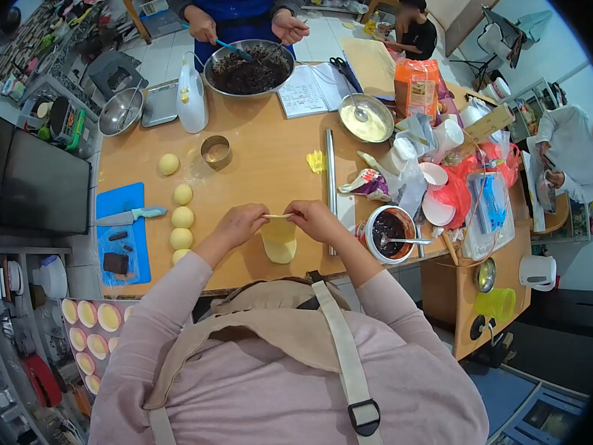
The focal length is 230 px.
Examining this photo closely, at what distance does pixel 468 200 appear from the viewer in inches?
21.50

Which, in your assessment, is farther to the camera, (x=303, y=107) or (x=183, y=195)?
(x=303, y=107)

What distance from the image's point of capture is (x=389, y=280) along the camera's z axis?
0.370 meters

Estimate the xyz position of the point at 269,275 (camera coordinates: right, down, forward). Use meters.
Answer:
(-0.069, 0.136, 0.569)

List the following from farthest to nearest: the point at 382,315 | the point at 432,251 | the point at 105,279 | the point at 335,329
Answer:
1. the point at 432,251
2. the point at 105,279
3. the point at 382,315
4. the point at 335,329

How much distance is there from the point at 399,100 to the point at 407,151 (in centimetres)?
20.0

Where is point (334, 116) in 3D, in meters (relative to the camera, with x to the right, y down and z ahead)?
(0.121, -0.332, 0.652)

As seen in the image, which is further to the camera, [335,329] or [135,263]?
[135,263]

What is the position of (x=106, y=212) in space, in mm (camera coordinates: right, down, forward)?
(-587, -39, 526)

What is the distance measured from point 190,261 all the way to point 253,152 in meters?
0.363

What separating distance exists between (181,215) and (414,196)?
596 mm

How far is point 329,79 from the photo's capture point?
65.9cm

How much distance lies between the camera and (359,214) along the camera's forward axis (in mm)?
617

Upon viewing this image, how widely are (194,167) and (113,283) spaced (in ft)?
1.419

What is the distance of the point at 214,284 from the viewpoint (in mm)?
571

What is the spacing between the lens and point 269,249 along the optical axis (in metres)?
0.577

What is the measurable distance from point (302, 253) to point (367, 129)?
416mm

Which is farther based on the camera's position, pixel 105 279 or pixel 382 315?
pixel 105 279

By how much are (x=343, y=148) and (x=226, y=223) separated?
0.409 m

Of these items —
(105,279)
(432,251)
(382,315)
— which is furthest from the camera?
(432,251)

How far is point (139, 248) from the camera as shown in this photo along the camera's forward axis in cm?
53.0

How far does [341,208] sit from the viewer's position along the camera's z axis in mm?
615

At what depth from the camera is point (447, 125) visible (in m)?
0.560
